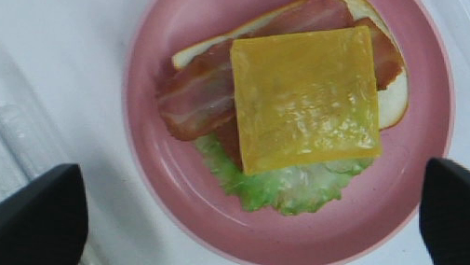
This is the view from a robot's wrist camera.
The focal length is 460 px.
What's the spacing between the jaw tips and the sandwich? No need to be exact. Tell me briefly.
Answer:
Around 16 centimetres to the sandwich.
